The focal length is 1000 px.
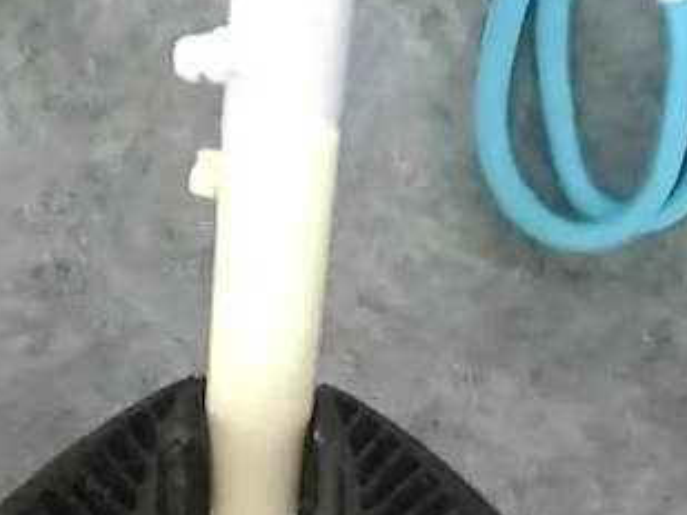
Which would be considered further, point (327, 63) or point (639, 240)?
point (639, 240)

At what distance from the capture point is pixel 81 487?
10.7 cm

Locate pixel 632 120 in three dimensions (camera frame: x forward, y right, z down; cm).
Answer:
(19.2, 5.5, -2.6)

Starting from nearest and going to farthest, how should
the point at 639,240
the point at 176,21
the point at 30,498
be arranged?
the point at 30,498
the point at 176,21
the point at 639,240

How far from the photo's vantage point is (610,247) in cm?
19.4

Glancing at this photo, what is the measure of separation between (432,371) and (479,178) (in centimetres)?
4.2

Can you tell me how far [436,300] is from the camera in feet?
0.664

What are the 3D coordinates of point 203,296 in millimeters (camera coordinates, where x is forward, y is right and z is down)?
(199, -28, 8)

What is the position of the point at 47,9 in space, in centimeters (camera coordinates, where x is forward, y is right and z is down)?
(17.8, -5.3, -4.4)

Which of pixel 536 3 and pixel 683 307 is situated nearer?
pixel 536 3

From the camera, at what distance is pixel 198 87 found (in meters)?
0.184

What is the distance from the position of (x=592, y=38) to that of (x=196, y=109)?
0.244ft

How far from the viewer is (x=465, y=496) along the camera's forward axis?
11.0 cm

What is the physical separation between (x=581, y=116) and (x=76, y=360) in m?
0.111

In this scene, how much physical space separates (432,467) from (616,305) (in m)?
0.102

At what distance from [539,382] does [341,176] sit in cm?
6.2

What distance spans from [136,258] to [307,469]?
0.081 m

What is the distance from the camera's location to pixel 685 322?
208 millimetres

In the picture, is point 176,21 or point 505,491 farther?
point 505,491

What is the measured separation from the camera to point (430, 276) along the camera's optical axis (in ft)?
0.657

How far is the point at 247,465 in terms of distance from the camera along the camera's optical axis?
128mm

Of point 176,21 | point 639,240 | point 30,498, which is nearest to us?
point 30,498

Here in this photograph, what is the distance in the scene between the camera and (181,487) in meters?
0.117
